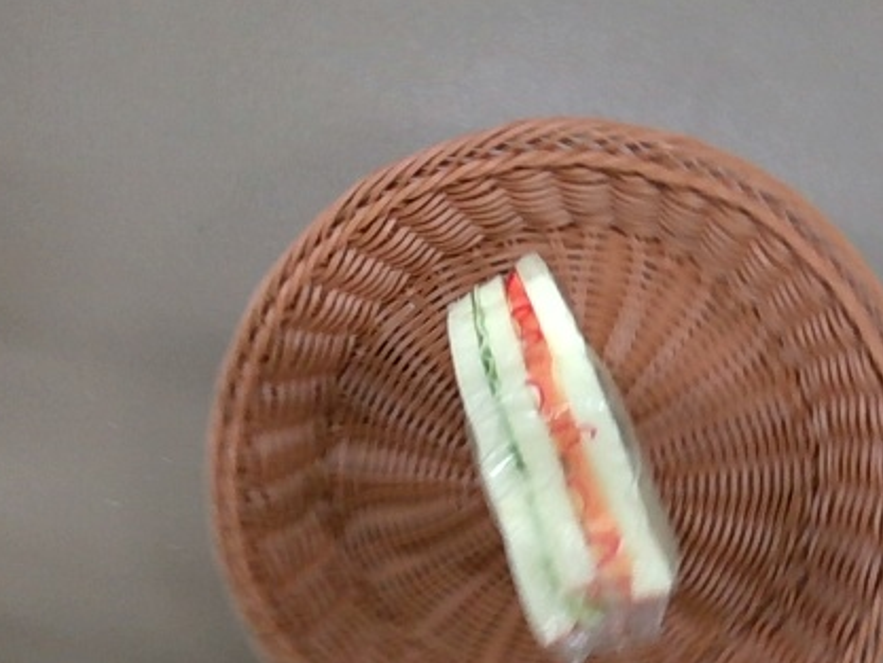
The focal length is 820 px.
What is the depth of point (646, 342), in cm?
35.0
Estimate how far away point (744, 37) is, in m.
0.339
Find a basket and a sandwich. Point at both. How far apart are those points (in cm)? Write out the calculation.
Basket: at (803, 325), depth ≈ 33.3 cm
Sandwich: at (555, 462), depth ≈ 27.9 cm
Gap across the image ≈ 11.4 cm
Depth gap = 33.3 - 27.9 = 5.4 cm
Distance = √(gap across the image² + depth gap²) = √(11.4² + 5.4²) = 12.6 cm
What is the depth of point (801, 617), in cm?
36.1
